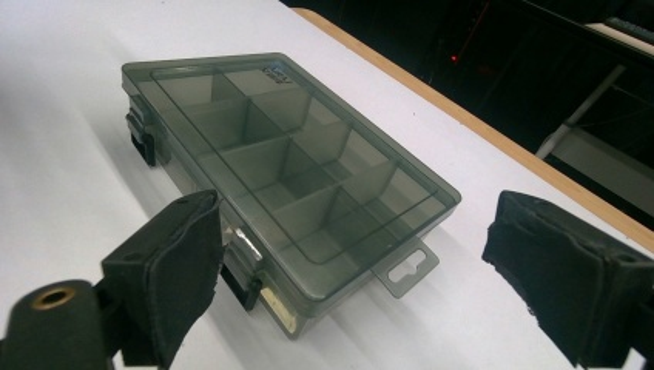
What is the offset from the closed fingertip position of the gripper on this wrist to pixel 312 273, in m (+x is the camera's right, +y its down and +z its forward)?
(-0.015, 0.031, 0.030)

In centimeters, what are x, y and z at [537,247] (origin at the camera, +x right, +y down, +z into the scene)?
(4.9, 1.5, 7.8)

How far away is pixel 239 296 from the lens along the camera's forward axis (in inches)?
6.51

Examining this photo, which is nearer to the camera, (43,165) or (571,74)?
(43,165)

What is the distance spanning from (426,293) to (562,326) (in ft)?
0.47

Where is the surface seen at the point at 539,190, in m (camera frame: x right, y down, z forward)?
(0.221, 0.006, 0.347)

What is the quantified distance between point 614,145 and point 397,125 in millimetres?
1647

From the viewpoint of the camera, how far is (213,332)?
0.521 ft

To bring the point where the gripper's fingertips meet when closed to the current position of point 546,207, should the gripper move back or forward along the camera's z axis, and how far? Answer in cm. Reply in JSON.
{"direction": "back", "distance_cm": 3.0}

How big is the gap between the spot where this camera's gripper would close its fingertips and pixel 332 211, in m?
0.07

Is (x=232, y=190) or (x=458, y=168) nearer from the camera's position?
(x=232, y=190)

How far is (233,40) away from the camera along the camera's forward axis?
40.2cm

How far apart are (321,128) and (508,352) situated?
0.596ft

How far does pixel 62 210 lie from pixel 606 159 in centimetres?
179.1

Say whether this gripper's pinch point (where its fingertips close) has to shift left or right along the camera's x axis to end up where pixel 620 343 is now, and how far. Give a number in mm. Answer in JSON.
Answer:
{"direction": "right", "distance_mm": 47}

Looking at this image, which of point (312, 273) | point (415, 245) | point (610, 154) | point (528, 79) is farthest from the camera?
point (528, 79)

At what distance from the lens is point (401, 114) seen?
38.2 centimetres

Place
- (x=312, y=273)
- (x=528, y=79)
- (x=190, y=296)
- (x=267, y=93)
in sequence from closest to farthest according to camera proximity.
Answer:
(x=190, y=296)
(x=312, y=273)
(x=267, y=93)
(x=528, y=79)

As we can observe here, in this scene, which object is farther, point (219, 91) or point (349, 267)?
point (219, 91)

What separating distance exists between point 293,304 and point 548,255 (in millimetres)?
97

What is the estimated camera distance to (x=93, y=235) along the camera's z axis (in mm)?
177

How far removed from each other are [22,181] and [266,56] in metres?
0.19

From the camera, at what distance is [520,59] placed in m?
1.34

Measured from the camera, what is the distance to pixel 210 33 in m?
0.40

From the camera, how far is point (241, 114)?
242 mm

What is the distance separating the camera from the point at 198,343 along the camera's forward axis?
6.05 inches

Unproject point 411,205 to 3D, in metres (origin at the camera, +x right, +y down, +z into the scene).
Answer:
(0.051, 0.013, 0.201)
